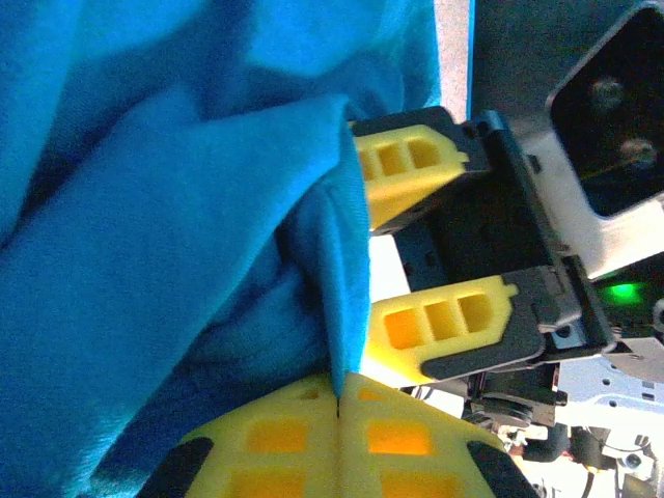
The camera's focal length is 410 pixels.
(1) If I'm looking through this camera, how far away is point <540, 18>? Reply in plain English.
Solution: Somewhere near 0.50 m.
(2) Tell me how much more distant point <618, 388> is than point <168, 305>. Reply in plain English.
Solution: Just about 0.25 m.
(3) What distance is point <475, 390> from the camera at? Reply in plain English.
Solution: 0.41 m, roughly.
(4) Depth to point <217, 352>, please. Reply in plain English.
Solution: About 0.10 m from the camera.
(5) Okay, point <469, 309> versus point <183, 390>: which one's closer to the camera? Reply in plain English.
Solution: Looks like point <183, 390>.
